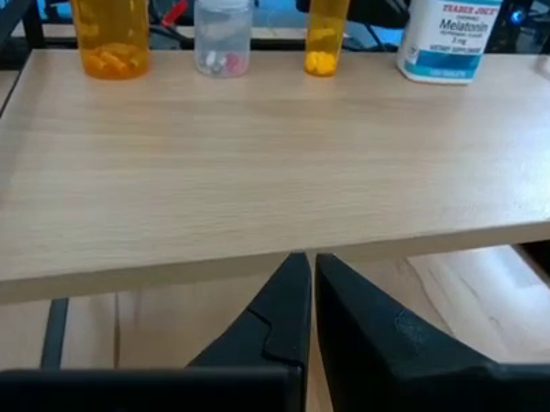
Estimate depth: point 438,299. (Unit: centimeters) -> About 34.1 cm.
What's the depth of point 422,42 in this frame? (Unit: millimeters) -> About 283 mm.
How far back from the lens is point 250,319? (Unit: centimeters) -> About 7.2 cm.
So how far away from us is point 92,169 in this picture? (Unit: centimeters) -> About 18.7 cm.
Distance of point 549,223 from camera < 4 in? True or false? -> False.
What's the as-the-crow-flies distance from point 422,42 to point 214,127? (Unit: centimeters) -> About 15.2 cm.
